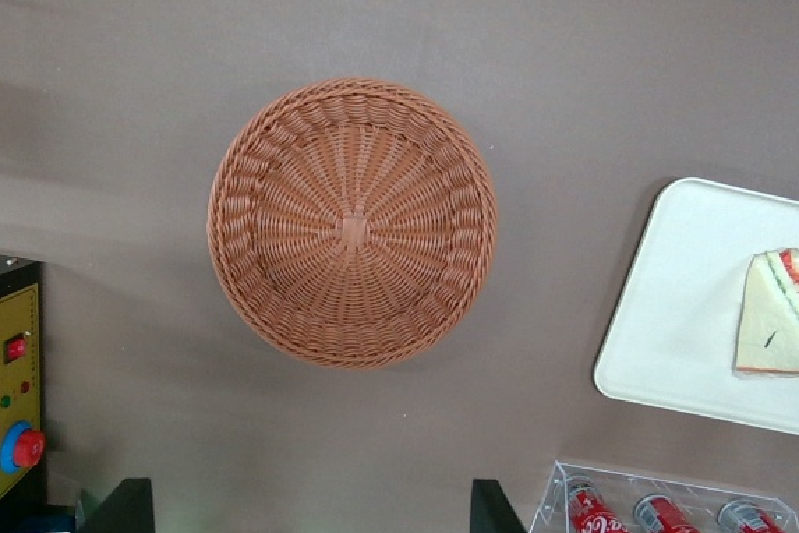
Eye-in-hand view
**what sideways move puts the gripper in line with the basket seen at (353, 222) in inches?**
0.4 inches right

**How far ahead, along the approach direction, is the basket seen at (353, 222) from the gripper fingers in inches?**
17.4 inches

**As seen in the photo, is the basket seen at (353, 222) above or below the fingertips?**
above

